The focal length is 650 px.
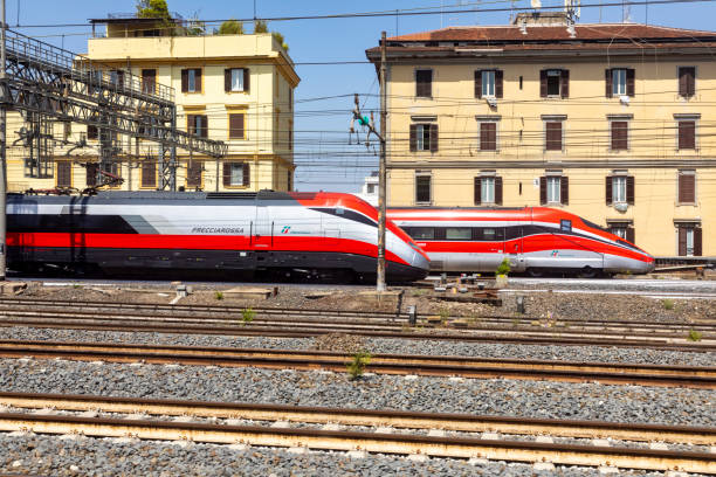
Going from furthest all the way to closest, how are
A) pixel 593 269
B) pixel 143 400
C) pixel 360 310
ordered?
pixel 593 269
pixel 360 310
pixel 143 400

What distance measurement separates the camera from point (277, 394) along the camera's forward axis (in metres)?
9.05

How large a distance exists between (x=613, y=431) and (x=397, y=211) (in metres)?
21.9

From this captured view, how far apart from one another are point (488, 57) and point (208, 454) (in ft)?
121

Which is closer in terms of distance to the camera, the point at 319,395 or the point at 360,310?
the point at 319,395

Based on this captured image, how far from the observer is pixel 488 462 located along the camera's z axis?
6.82 metres

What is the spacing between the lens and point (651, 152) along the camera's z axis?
1547 inches

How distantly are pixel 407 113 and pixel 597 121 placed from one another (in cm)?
1154

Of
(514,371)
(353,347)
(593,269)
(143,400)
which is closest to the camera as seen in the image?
(143,400)

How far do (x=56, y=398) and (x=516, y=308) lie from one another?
513 inches

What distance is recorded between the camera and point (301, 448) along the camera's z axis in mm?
7137

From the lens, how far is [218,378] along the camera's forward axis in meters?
9.80

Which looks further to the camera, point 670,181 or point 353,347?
point 670,181

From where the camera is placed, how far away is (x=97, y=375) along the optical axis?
9.86m

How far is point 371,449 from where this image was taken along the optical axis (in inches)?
281

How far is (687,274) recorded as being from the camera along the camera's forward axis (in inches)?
1257

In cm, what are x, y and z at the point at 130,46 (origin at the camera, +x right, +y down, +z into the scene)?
(-1521, -1286, 4316)

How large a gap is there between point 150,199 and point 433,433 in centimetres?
1944

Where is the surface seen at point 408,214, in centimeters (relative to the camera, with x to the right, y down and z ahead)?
(229, -108, 2911)

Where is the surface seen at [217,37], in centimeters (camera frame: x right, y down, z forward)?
(-912, -1298, 4178)

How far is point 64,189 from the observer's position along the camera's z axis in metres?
26.5

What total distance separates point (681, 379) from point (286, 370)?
19.8ft

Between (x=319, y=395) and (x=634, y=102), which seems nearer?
(x=319, y=395)
